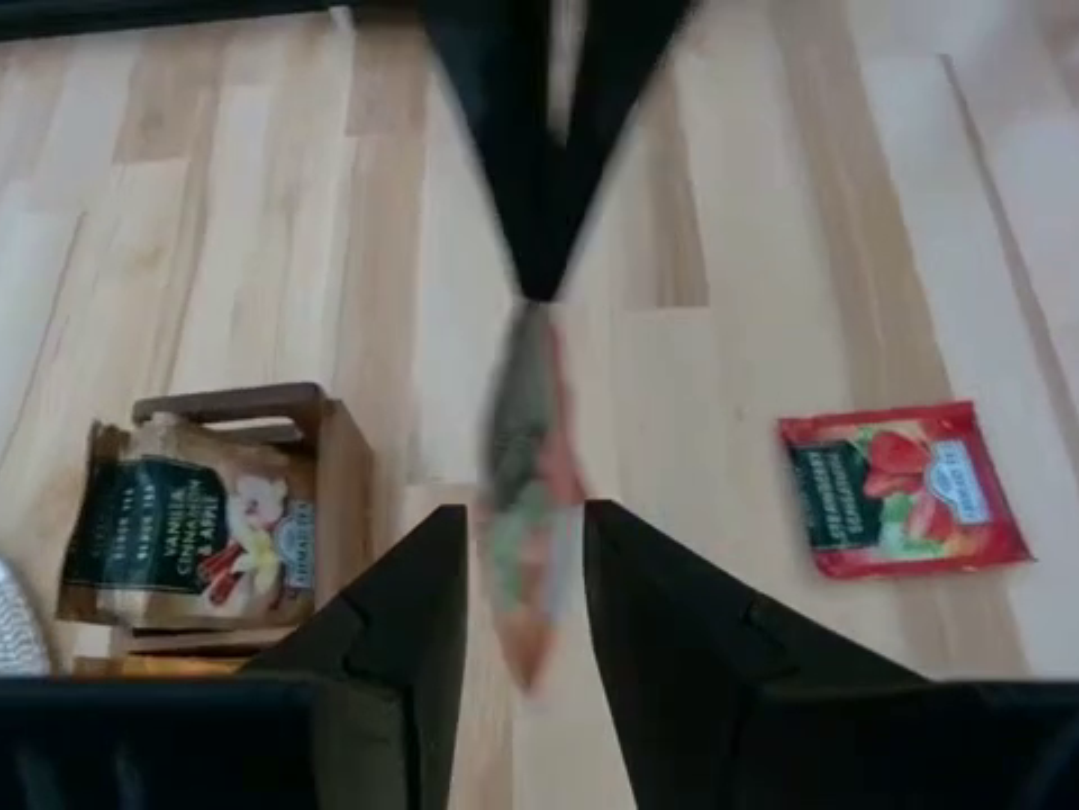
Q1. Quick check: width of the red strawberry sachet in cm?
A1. roughly 7.1 centimeters

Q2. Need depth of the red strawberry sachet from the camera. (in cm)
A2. roughly 27.1 centimeters

